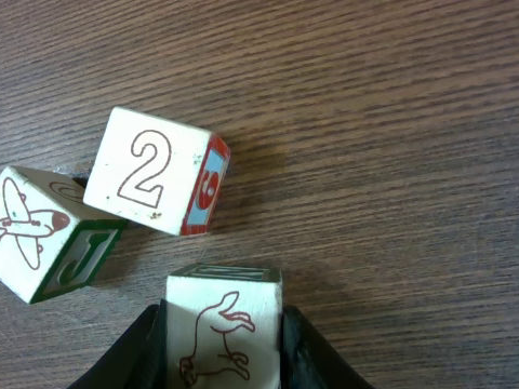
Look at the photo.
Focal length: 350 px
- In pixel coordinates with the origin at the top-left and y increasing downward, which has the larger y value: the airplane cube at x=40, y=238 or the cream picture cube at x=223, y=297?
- the cream picture cube
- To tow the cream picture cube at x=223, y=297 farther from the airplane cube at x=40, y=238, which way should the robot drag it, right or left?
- right
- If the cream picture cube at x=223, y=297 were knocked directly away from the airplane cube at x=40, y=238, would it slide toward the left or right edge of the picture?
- right
